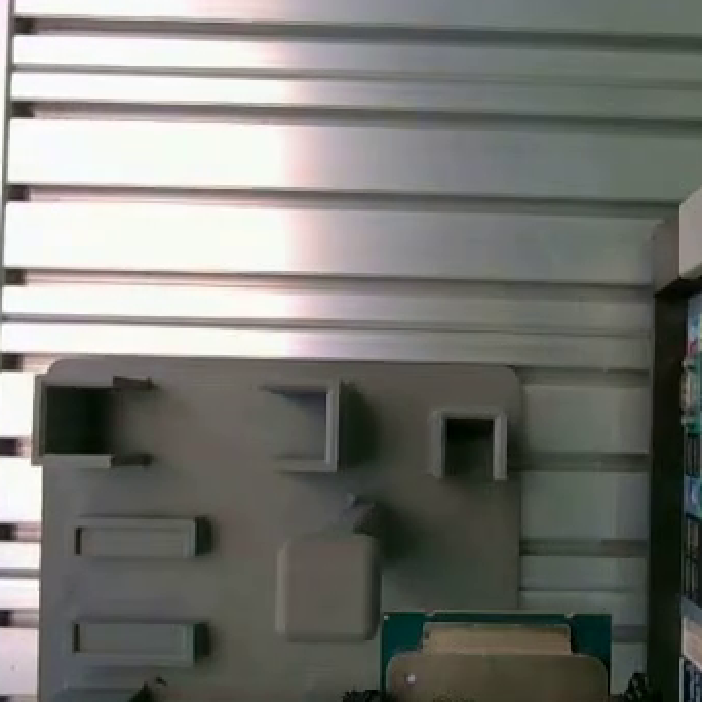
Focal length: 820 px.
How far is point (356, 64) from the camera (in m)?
0.380
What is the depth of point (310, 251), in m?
0.379
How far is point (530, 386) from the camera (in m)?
0.378
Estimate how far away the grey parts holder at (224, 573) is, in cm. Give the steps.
Real span ≈ 21.7 cm
Opposite edges: (42, 586), (518, 586)
Span in pixels = 518 - 42 = 476 px
Distance = focal length * real span / span in pixels = 820 * 21.7 / 476 = 37.4 cm
